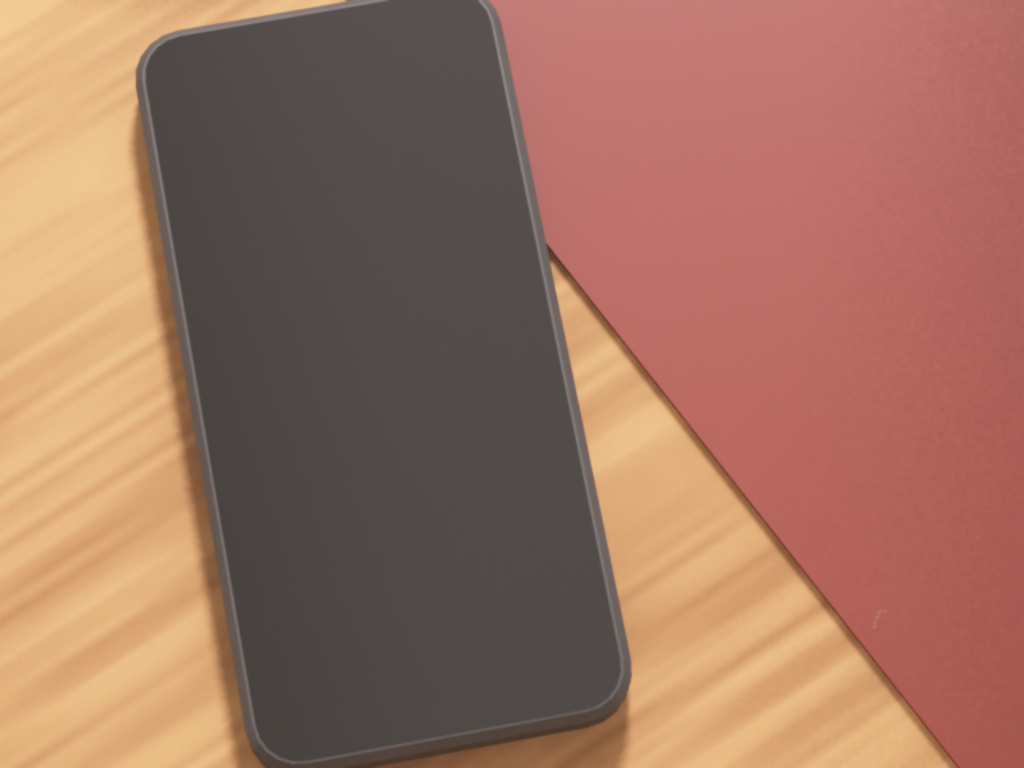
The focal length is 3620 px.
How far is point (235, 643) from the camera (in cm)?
64.1
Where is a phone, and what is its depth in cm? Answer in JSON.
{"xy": [379, 384], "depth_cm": 65.5}
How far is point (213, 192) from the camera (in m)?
0.666
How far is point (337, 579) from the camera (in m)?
0.644
